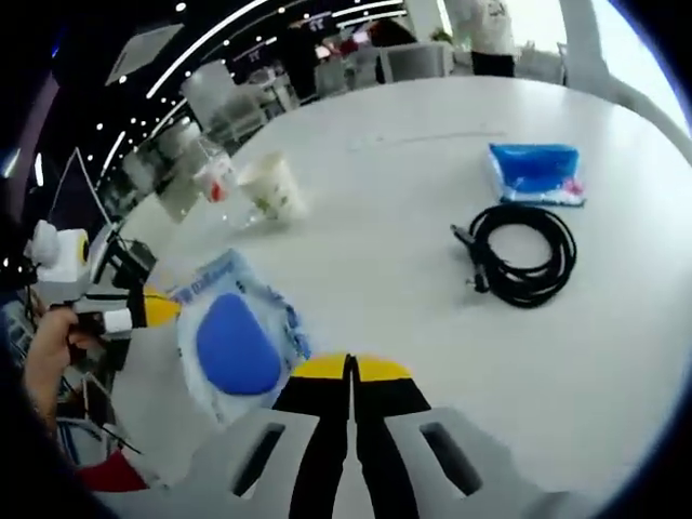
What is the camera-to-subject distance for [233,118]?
7.153 feet

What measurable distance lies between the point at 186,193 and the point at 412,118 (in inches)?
179.62

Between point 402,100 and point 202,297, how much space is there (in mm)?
619

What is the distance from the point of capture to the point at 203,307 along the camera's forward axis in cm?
20.8

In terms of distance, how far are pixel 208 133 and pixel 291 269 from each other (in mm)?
3903

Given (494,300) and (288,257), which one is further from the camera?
(288,257)

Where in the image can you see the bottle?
(213,178)

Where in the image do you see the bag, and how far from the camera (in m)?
(233, 346), 0.172 m

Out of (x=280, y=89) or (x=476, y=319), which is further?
(x=280, y=89)

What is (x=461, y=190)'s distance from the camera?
228 millimetres

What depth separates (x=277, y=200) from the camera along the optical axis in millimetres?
254

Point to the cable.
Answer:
[521,254]

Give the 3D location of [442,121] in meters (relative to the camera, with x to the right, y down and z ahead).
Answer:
(0.174, -0.252, 0.354)

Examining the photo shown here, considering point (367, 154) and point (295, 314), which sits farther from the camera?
point (367, 154)

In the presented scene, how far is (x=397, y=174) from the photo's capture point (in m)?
0.280

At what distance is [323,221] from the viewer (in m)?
0.266

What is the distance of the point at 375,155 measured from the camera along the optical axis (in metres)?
0.330

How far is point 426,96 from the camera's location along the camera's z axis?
48.0 centimetres

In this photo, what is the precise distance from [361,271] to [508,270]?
125mm

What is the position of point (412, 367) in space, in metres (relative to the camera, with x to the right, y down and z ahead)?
(0.043, 0.077, 0.140)
